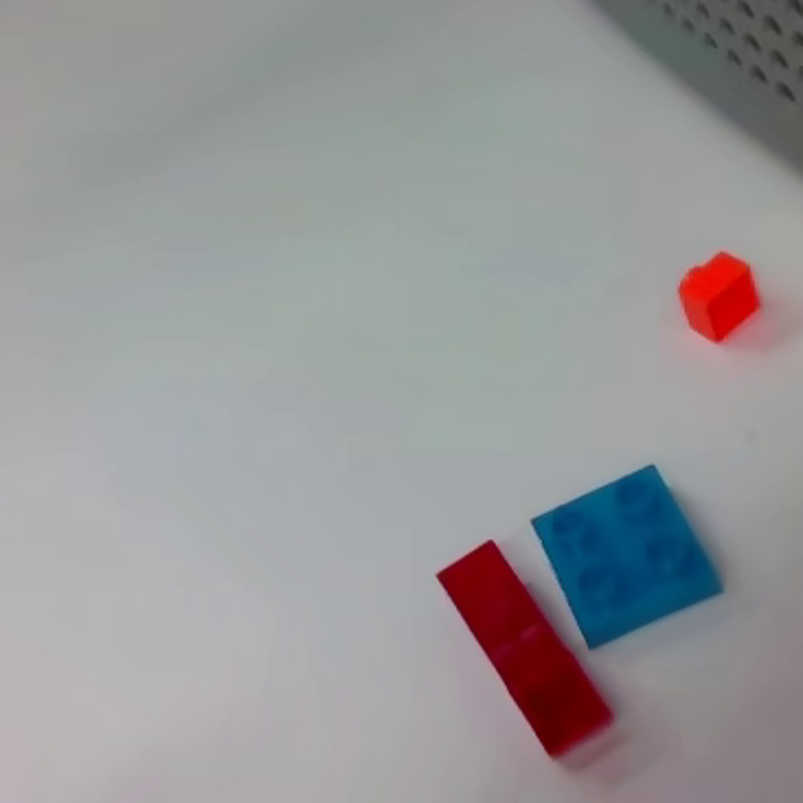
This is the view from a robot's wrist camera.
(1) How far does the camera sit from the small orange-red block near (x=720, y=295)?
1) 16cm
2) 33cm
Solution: 2
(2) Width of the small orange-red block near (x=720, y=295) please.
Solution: 2cm
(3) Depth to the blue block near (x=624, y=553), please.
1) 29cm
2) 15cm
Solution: 1
